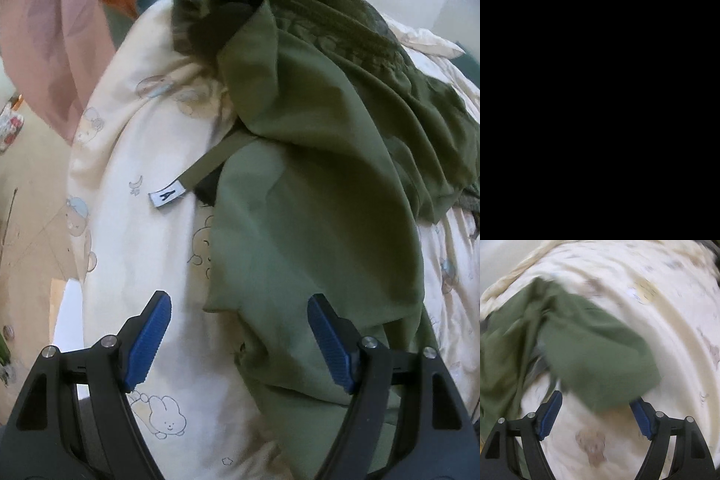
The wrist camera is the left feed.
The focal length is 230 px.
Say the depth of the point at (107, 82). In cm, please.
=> approx. 19.6 centimeters
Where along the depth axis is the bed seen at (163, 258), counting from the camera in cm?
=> approx. 17.1 centimeters
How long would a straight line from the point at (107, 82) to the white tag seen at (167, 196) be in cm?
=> approx. 19.1 centimeters
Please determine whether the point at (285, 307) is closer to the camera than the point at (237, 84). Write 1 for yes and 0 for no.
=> 1
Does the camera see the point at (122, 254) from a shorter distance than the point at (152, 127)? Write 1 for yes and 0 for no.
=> 1
